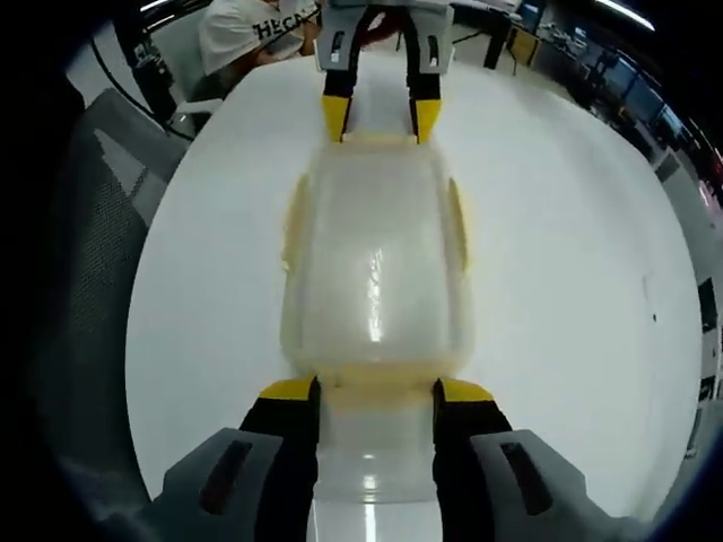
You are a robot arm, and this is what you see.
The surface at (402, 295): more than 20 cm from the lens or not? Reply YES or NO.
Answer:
NO
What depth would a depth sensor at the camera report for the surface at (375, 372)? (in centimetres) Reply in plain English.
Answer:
The estimated depth of the surface at (375, 372) from the camera is 13 cm.
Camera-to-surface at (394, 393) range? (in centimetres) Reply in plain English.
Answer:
The surface at (394, 393) sits 12 cm from the camera.
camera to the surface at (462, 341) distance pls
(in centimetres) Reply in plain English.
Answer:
The depth at the surface at (462, 341) is 13 cm.
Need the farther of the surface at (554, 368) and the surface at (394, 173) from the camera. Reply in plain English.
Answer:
From the camera's viewpoint, the farther of the surface at (554, 368) and the surface at (394, 173) is the surface at (394, 173).
